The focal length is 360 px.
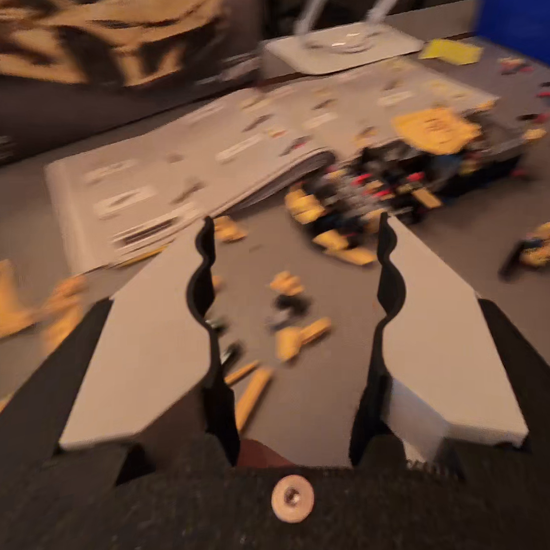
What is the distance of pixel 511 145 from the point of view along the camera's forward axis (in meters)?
0.315

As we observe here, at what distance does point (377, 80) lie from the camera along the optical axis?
497mm

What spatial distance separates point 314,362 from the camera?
0.249 meters

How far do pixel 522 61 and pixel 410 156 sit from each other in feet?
1.238

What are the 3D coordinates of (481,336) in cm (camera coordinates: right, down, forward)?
(4.7, 1.3, 7.8)

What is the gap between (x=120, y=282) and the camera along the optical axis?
0.306 metres

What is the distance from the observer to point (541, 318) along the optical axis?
0.252 meters

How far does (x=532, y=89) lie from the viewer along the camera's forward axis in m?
0.455

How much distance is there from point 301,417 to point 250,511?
0.612 feet

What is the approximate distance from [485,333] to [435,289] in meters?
0.017

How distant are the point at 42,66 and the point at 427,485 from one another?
0.493 metres

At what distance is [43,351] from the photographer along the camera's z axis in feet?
0.896

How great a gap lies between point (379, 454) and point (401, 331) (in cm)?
2.9

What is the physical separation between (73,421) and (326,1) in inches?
118.93

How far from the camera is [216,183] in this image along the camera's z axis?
0.363 meters

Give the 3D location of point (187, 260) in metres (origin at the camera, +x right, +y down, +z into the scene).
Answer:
(-0.025, -0.005, 0.106)

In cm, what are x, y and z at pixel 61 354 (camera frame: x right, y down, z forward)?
(-4.4, 1.6, 8.1)

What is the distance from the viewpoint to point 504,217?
31.5 centimetres
